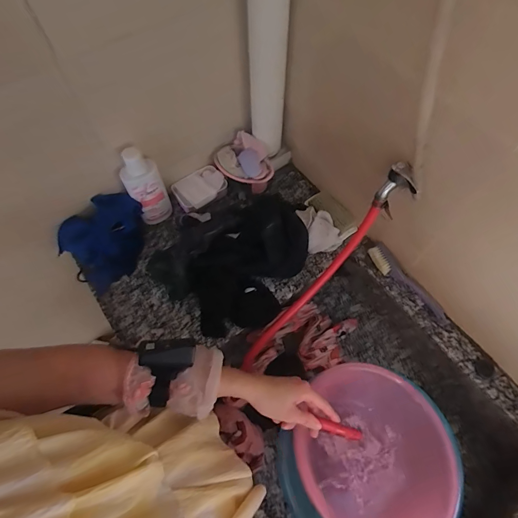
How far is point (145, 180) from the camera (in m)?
0.742
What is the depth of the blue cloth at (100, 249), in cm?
76.9
